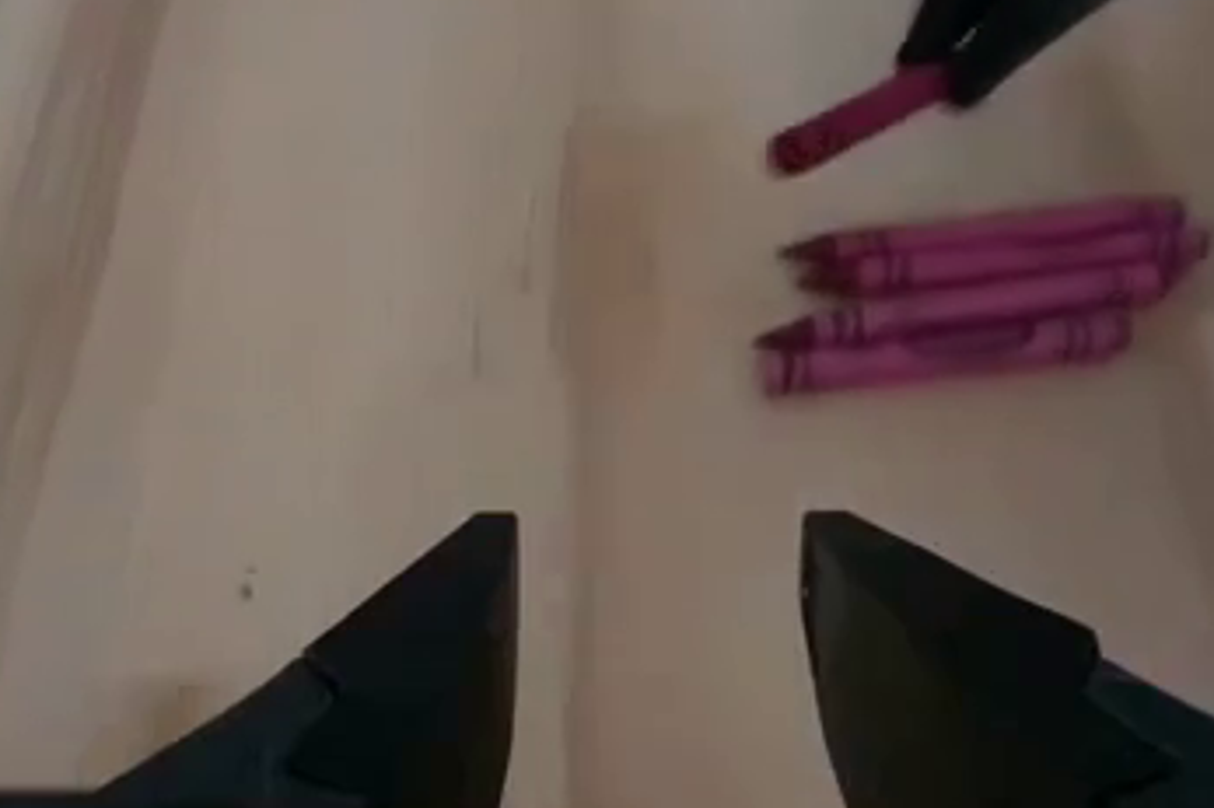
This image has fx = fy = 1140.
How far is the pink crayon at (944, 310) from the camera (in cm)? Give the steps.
Physical size ~ 9.1 cm
Edge pixels: (759, 337), (1165, 280)
Apparent size = sqrt((1165 - 759)**2 + (337 - 280)**2) = 410 px
Depth = focal length * physical size / apparent size = 1140 * 9.1 / 410 = 25.3 cm
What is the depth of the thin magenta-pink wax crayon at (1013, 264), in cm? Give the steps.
Physical size ~ 9.3 cm
Edge pixels: (799, 282), (1207, 249)
Apparent size = sqrt((1207 - 799)**2 + (282 - 249)**2) = 409 px
Depth = focal length * physical size / apparent size = 1140 * 9.3 / 409 = 25.9 cm
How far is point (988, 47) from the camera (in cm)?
22.2
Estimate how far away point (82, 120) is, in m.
0.293
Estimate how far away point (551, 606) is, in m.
0.224
